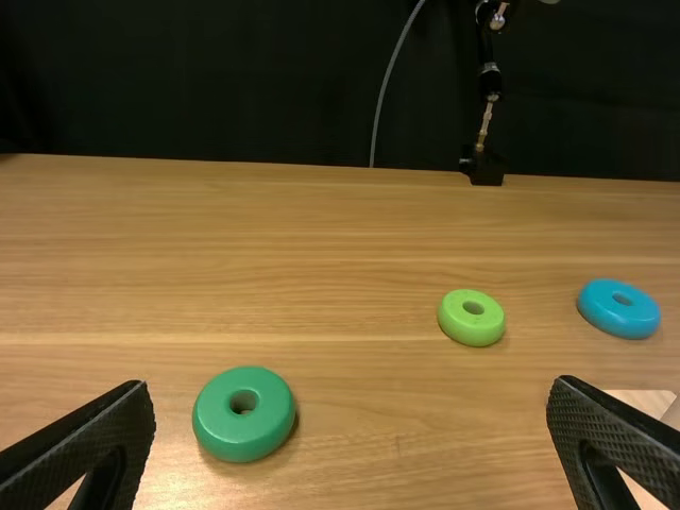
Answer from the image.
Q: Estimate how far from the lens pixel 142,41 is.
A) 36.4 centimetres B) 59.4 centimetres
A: B)
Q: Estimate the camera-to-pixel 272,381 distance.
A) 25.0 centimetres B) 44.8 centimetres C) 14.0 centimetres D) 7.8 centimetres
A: A)
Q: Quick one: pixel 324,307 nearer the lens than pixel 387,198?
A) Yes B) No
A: A)
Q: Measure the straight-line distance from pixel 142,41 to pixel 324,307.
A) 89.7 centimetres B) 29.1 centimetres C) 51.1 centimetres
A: C)
